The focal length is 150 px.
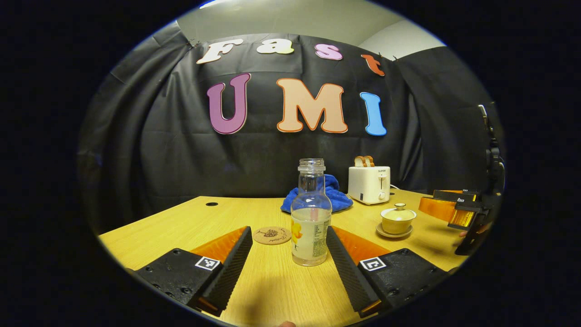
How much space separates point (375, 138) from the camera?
64.1cm

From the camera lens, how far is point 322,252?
0.175 meters

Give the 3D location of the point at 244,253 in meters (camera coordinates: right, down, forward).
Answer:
(-0.043, 0.091, 0.107)

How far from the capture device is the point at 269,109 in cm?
60.2

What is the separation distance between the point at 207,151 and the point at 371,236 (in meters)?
0.708

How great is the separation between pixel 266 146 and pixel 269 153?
35 mm

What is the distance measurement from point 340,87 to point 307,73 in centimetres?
19.3

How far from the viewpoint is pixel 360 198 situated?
1.619ft

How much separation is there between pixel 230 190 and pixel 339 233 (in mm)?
594

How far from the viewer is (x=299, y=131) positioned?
24.52 inches

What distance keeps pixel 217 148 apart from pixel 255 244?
52.4cm

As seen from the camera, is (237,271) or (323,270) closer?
(237,271)

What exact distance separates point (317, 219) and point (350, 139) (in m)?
0.583

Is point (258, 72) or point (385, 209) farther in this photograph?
point (258, 72)

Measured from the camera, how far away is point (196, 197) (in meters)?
0.588

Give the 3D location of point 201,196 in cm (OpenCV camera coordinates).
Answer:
(-43.9, 16.3, 60.4)

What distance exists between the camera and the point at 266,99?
59.8 centimetres

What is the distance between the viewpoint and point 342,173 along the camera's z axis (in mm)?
653

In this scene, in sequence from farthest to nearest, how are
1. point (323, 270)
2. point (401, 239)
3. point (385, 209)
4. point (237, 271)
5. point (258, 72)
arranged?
point (258, 72) → point (385, 209) → point (401, 239) → point (323, 270) → point (237, 271)

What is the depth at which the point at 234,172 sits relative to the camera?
0.616 m

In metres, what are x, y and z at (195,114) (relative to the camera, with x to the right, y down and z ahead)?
(-0.472, -0.298, 0.567)

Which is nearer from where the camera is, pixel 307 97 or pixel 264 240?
pixel 264 240

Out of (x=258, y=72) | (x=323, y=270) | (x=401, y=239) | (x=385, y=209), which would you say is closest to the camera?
(x=323, y=270)
